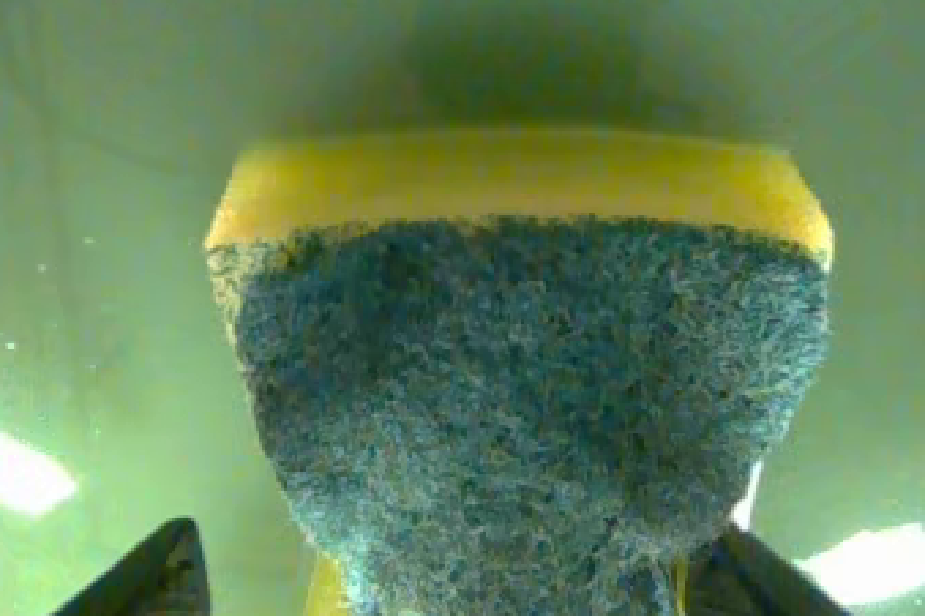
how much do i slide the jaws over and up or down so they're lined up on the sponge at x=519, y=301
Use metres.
0.006 to the right / 0.035 up
